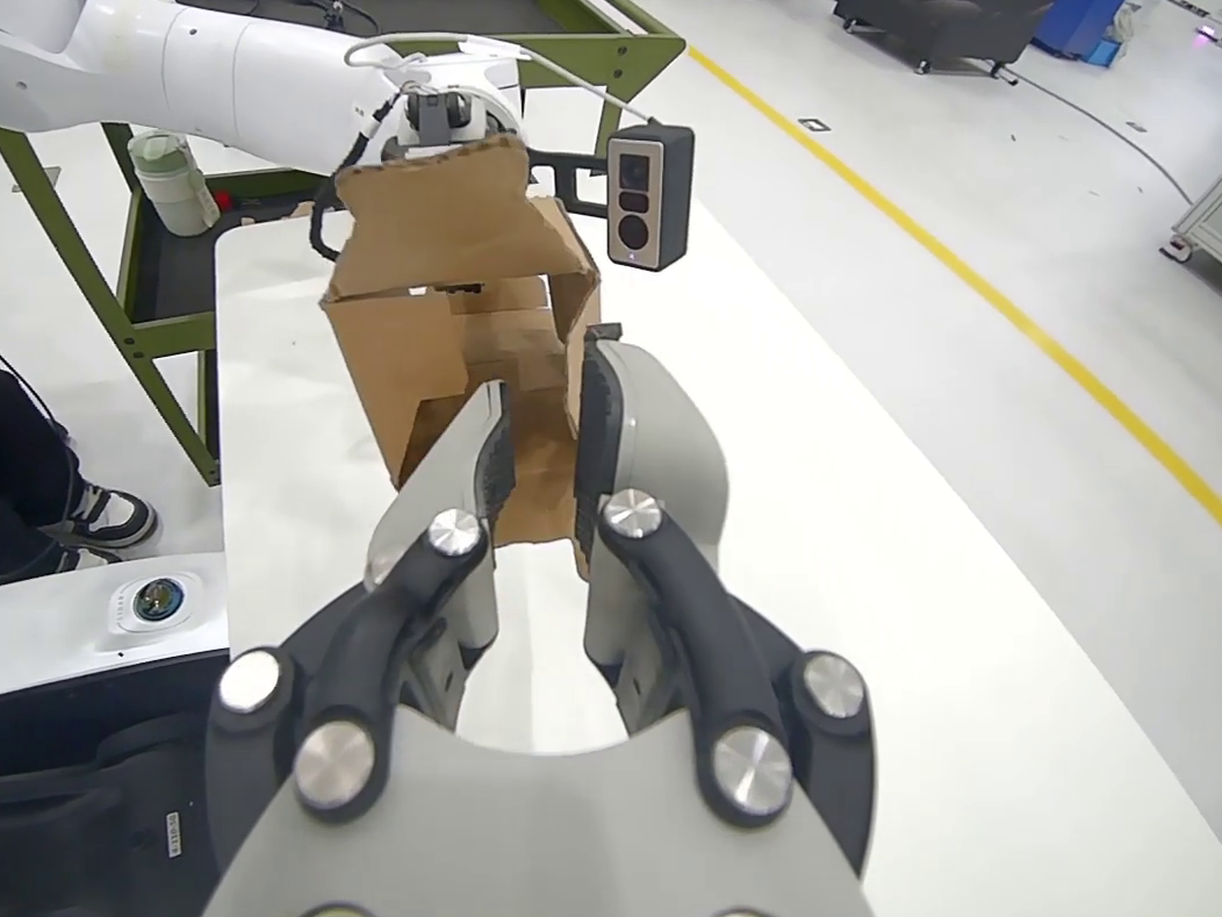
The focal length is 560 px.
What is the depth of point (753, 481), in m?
0.480
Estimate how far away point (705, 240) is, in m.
0.691
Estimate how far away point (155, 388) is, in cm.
74.2
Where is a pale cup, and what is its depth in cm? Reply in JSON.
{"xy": [170, 188], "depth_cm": 80.3}
